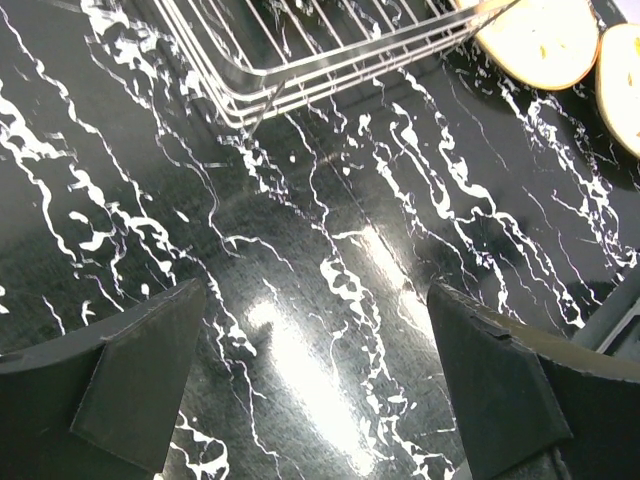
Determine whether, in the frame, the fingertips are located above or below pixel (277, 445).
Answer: above
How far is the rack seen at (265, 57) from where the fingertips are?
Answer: 27 cm
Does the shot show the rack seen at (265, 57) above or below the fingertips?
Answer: above
